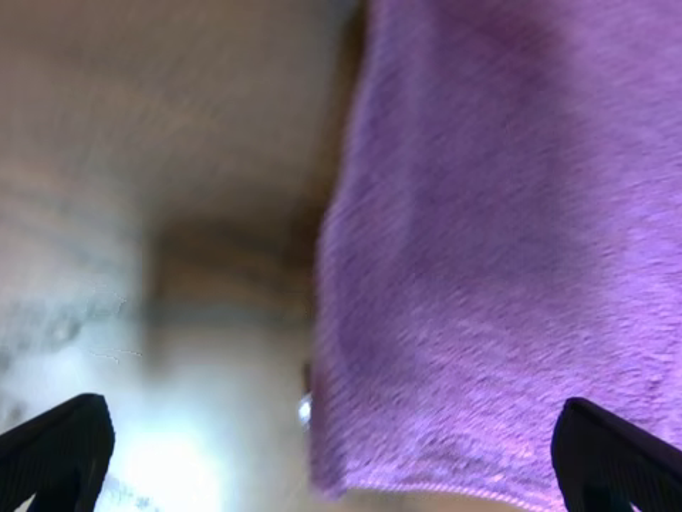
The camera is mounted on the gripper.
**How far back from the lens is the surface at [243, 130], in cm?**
13 centimeters

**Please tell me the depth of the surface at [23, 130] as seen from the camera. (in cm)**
12 centimeters

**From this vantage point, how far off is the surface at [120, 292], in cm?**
13 centimeters

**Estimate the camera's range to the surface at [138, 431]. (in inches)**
5 inches

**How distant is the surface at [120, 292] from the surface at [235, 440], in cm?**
6 centimeters

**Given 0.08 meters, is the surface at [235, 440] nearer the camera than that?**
no

